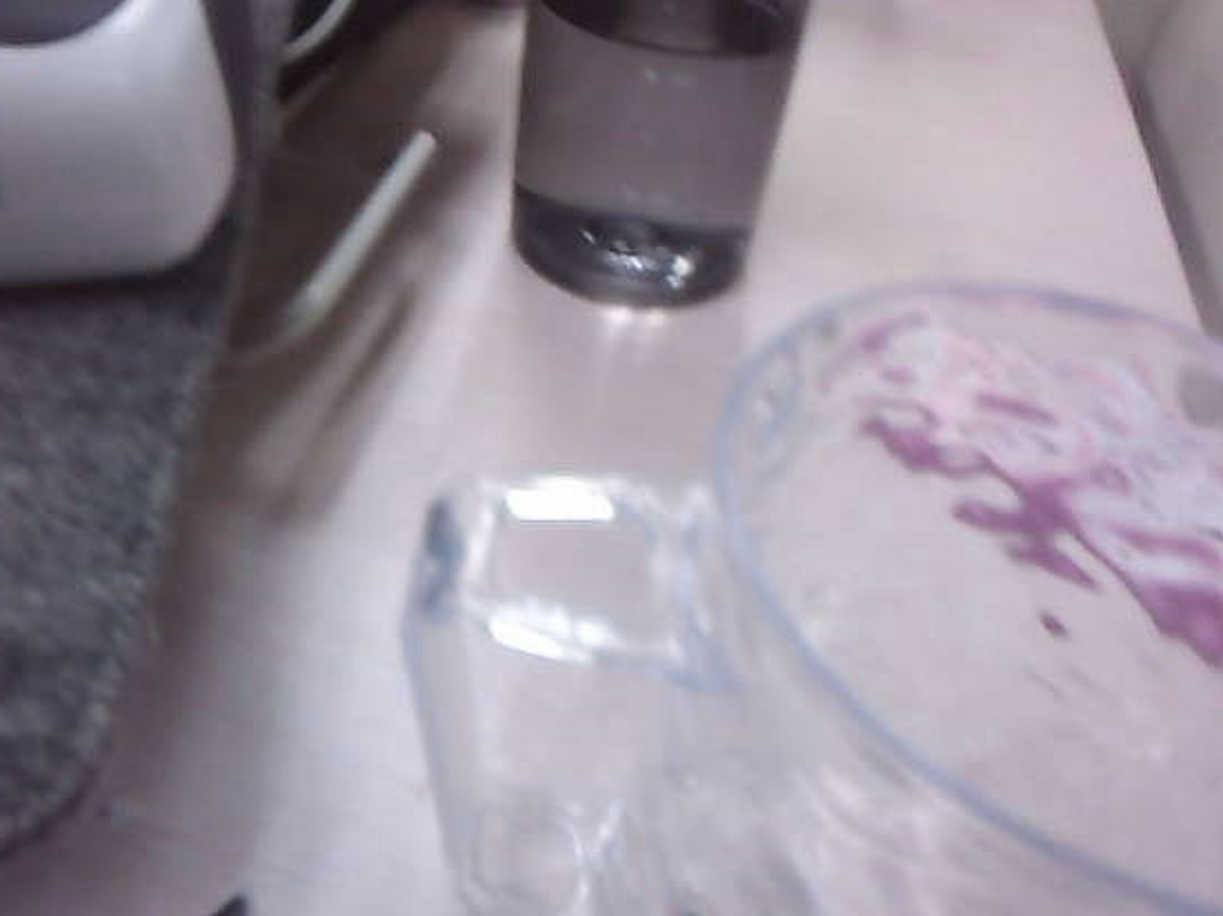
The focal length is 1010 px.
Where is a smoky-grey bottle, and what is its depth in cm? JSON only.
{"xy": [654, 96], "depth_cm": 24.2}
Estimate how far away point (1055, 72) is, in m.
0.429
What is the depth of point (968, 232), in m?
0.326
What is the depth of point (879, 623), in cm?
21.1
